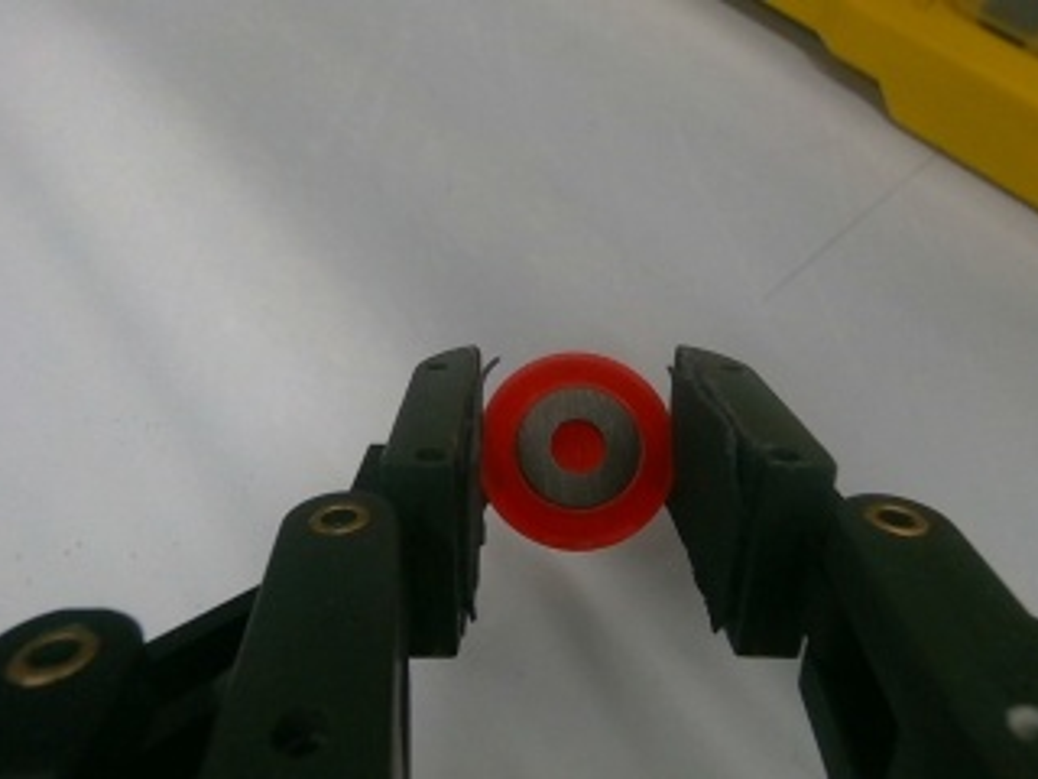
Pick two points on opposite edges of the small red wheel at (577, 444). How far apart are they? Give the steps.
Physical size ≈ 2.5 cm
Opposite edges: (577, 355), (577, 550)
Size in pixels = 550 - 355 = 195 px
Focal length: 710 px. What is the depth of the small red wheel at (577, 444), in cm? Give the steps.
Distance = focal length · physical size / size in pixels = 710 · 2.5 / 195 = 9.1 cm
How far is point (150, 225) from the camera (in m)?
0.176
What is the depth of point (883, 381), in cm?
15.7
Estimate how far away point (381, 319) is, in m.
0.163
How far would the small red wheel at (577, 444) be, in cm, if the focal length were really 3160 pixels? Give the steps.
Distance = focal length · physical size / size in pixels = 3160 · 2.5 / 195 = 40.5 cm
